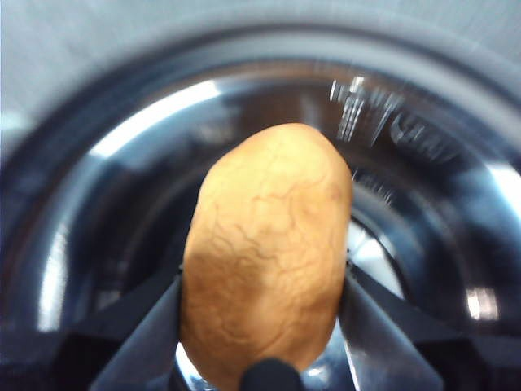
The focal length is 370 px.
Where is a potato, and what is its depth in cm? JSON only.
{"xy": [269, 253], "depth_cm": 9.4}
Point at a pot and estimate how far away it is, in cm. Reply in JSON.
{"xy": [123, 163], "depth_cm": 17.0}
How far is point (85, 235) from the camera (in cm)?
17.3
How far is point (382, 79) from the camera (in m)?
0.137
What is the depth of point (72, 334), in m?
0.065
